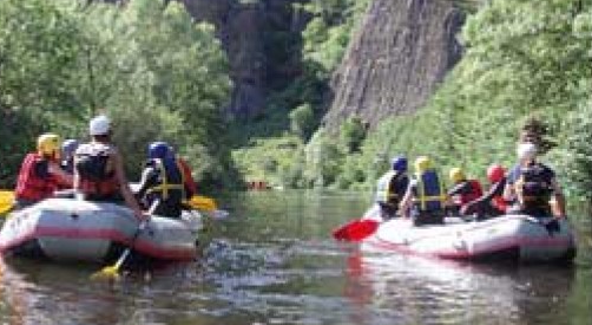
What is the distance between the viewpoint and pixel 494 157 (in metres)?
14.0

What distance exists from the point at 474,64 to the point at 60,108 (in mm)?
8948

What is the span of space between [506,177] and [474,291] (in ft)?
9.50

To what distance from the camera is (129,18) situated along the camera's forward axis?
29.9 m

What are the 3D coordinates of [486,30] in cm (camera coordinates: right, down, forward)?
(268, -186, 1608)

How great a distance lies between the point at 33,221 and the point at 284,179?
43.9 ft

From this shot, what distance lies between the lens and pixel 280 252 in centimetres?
1153

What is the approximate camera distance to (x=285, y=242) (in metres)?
12.5

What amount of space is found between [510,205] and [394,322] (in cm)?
443

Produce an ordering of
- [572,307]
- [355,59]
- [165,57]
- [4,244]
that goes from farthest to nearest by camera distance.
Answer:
1. [355,59]
2. [165,57]
3. [4,244]
4. [572,307]

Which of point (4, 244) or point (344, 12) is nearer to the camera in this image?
point (4, 244)

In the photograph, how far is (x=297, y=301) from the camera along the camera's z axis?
8071 mm

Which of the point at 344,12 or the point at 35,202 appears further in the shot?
the point at 344,12

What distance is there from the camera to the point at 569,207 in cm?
1032

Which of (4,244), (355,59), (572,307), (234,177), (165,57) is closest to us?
(572,307)

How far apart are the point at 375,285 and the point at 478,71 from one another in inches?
312

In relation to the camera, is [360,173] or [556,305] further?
[360,173]

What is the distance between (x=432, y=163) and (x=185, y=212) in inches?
113

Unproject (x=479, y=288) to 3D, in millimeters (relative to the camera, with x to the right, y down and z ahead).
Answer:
(1437, 990, 8971)

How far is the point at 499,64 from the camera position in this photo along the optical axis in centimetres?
1556

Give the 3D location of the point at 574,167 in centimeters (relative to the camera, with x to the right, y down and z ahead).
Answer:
(239, 4, 981)

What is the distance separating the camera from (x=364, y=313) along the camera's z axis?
754 centimetres

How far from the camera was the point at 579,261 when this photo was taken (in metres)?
9.22
